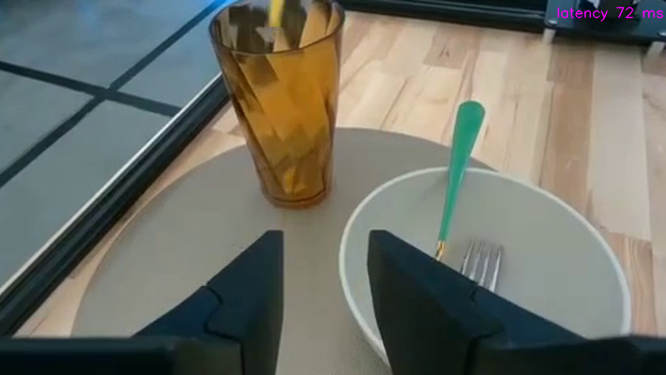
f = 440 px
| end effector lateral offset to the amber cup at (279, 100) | 17 millimetres left |
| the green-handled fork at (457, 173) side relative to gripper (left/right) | Right |
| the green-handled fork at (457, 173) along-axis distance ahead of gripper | 182 millimetres |
